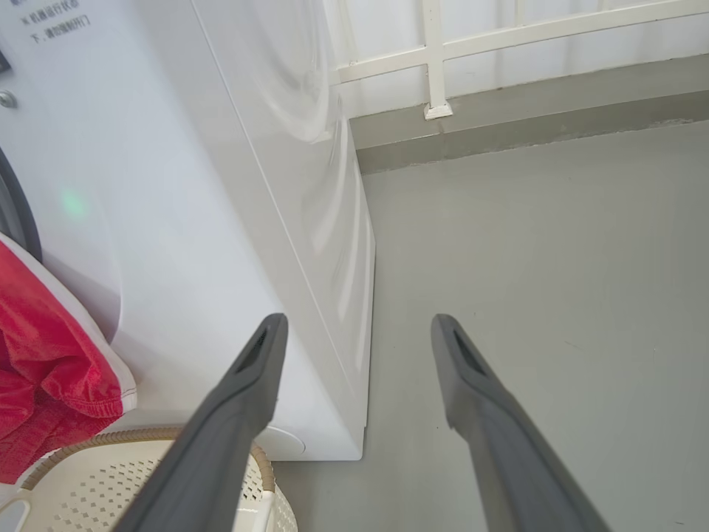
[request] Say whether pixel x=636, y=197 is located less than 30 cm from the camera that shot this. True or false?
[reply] False.
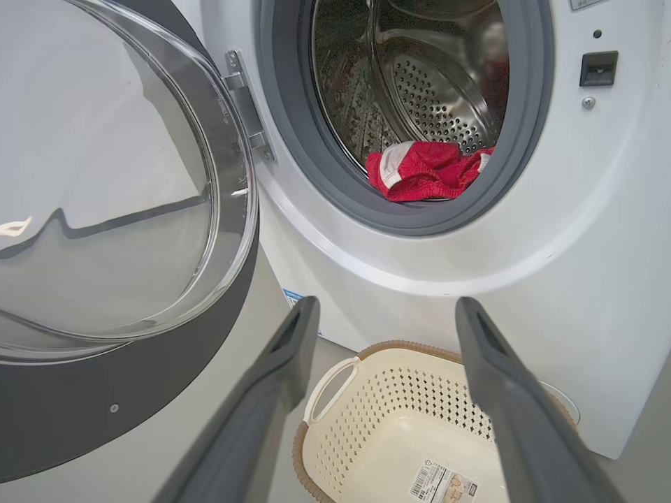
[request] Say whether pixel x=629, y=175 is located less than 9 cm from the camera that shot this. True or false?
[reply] False.
